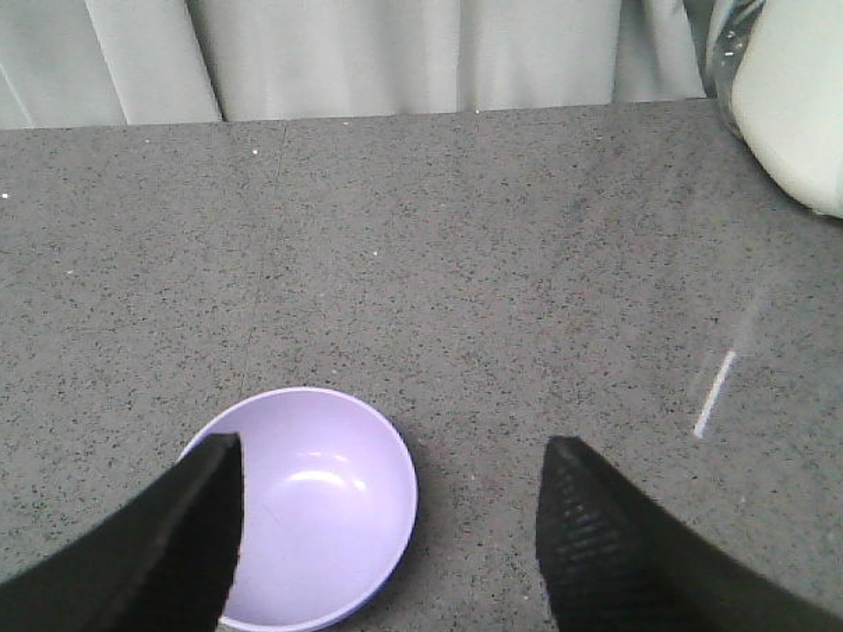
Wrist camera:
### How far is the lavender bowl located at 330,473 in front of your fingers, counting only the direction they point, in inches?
9.9 in in the pointing direction.

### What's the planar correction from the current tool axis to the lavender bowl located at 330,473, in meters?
It's 0.037 m left and 0.169 m down.

